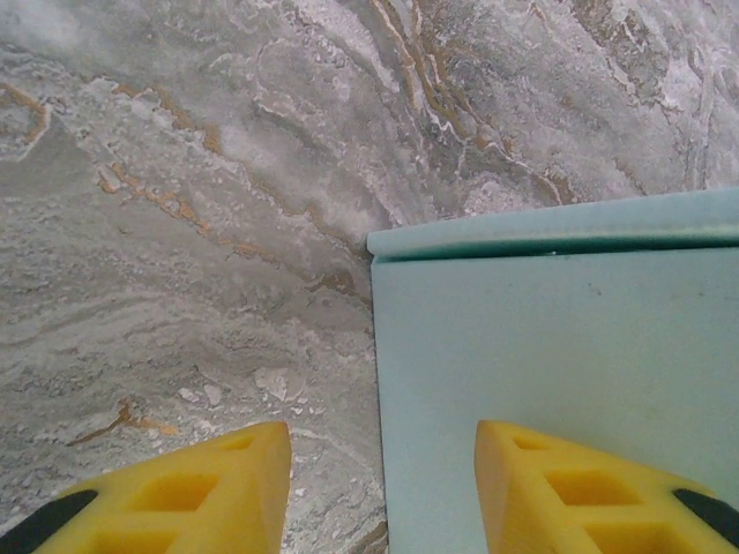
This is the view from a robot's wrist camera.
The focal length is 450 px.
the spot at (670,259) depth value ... 77 mm
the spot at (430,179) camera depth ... 154 mm
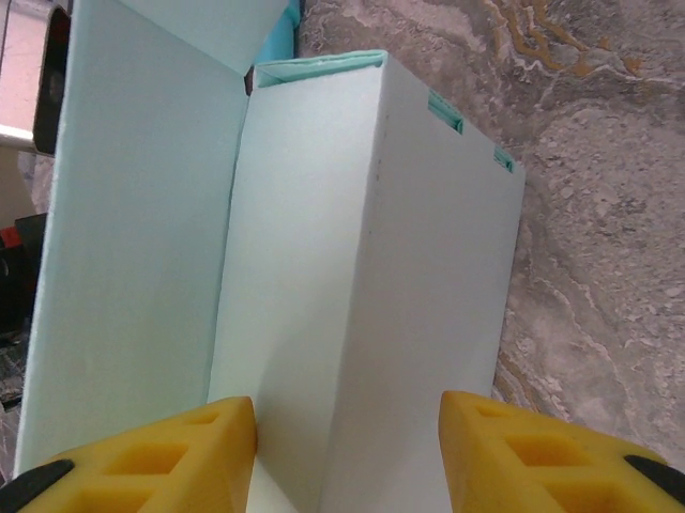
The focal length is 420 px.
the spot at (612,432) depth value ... 137 mm
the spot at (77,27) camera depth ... 74 mm
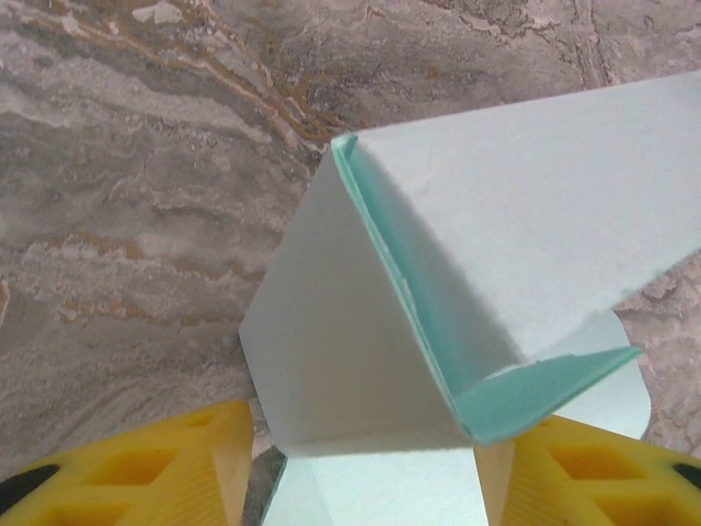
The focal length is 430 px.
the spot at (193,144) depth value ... 150 mm
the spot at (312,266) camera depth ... 84 mm
